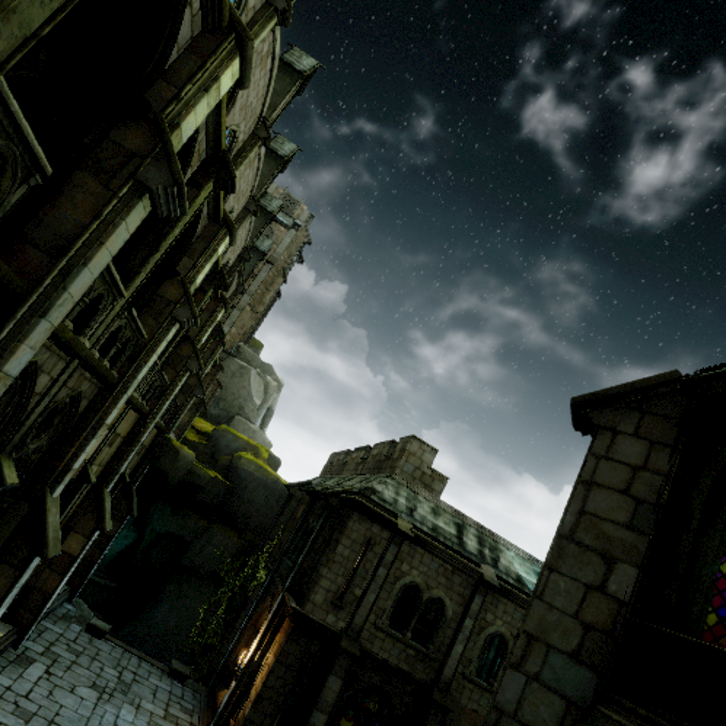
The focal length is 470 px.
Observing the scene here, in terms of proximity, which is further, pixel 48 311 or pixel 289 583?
pixel 289 583

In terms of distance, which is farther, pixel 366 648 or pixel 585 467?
pixel 366 648

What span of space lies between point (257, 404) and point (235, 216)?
17.3 m

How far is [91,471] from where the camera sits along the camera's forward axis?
540 inches

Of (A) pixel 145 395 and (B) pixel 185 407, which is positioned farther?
(B) pixel 185 407

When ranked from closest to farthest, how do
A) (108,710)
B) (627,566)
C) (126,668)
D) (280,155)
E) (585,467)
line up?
1. (627,566)
2. (585,467)
3. (108,710)
4. (126,668)
5. (280,155)

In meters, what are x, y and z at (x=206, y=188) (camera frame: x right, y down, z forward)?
(-3.55, -3.87, 10.39)

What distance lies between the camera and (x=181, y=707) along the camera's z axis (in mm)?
16531

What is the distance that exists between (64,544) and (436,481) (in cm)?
1420

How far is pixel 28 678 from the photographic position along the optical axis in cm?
1294

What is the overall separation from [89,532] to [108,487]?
5.37 ft

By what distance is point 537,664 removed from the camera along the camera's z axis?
15.0ft

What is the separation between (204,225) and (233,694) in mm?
16029

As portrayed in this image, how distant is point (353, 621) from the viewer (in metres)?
15.8

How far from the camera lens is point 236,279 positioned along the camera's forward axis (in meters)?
36.5

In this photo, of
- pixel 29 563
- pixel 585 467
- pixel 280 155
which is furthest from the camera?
pixel 280 155

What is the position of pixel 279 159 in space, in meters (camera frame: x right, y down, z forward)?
(-5.08, -11.89, 27.88)

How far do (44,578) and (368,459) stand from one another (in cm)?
1447

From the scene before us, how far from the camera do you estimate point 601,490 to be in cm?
528

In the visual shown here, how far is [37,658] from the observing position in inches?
558

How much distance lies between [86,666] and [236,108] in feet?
70.5

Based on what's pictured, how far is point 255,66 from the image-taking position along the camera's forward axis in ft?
58.3

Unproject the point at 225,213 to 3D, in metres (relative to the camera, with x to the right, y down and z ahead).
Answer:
(-4.00, -4.24, 13.31)
